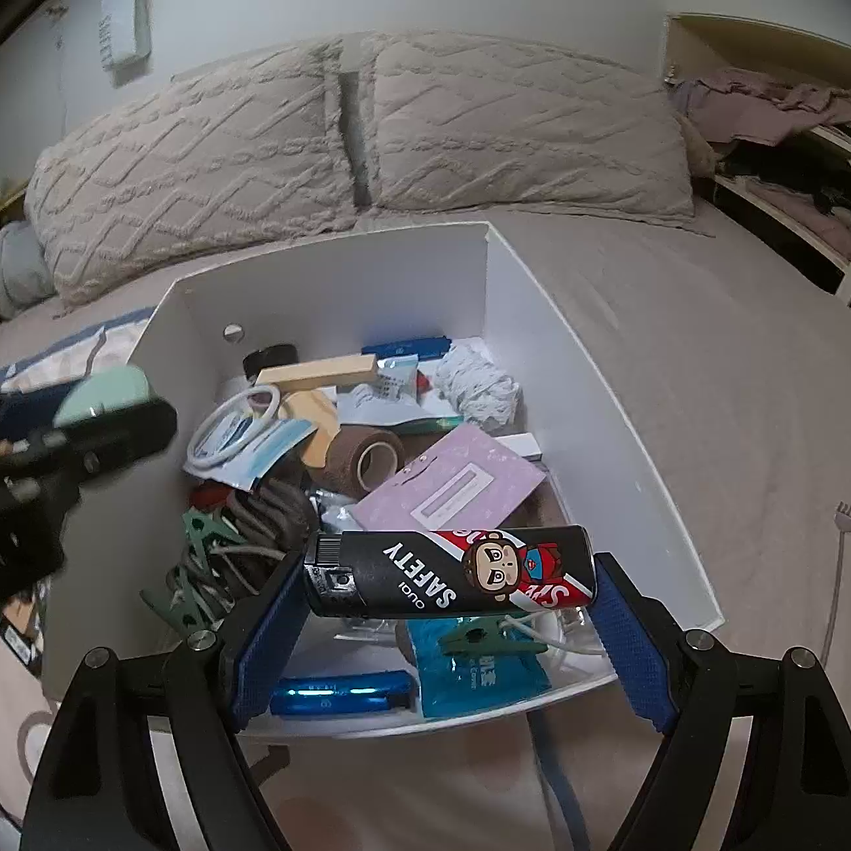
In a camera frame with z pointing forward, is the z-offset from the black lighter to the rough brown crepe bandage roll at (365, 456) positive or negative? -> Positive
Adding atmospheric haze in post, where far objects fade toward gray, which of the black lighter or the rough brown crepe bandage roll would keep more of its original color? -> The black lighter
